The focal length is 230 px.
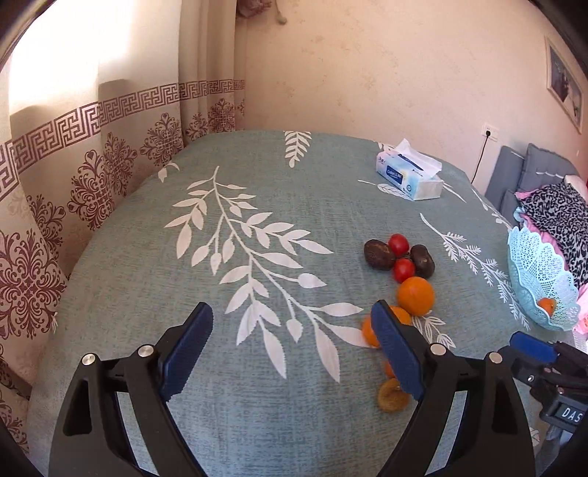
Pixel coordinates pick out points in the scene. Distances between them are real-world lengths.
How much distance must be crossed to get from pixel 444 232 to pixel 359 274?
0.643ft

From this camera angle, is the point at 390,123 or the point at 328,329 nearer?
the point at 328,329

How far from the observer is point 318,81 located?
0.907m

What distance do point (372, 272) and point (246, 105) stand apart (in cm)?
109.6

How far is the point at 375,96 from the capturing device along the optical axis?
0.933 meters

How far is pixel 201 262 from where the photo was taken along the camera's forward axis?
23.5cm

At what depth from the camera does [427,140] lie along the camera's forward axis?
105.0cm

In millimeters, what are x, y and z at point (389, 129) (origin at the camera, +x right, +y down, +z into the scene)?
(536, -614, 1042)

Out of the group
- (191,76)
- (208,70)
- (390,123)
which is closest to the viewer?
(191,76)

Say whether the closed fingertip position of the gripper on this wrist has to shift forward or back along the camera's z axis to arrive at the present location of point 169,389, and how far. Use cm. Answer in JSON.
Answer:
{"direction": "back", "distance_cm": 7.3}

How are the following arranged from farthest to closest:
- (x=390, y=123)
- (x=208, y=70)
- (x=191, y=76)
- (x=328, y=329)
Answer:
1. (x=390, y=123)
2. (x=208, y=70)
3. (x=191, y=76)
4. (x=328, y=329)

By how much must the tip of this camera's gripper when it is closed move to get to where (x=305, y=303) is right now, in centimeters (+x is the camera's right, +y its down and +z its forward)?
(1.4, 2.3, 7.8)

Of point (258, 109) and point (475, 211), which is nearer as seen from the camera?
point (475, 211)

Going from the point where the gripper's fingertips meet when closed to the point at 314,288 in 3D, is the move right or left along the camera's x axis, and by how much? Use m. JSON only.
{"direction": "right", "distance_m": 0.023}

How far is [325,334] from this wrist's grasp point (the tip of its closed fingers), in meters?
0.077

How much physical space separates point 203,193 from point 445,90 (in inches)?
54.14

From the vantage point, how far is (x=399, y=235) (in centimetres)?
25.8

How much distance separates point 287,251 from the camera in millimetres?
259

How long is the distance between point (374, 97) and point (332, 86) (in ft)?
0.750

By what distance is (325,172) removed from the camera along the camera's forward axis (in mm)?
416

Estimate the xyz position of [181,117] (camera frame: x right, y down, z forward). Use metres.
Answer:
(-0.287, -0.328, 0.477)

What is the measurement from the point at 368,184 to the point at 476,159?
1.367 metres

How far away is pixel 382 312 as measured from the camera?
0.334 feet

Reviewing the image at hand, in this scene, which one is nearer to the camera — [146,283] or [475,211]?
[146,283]

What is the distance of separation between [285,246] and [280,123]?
1005 millimetres

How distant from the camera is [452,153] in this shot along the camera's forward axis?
3.521 feet

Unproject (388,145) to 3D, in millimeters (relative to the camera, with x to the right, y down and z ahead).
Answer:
(259, -256, 524)
